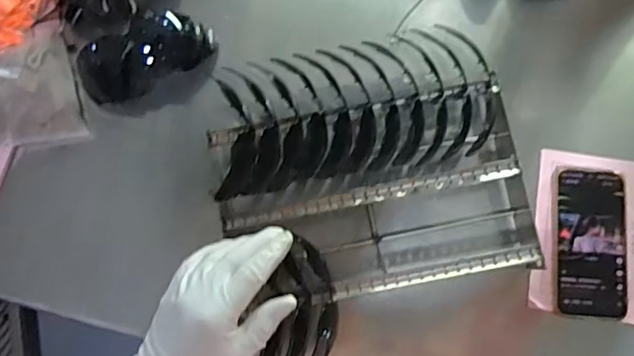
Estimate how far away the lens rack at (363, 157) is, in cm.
58.5
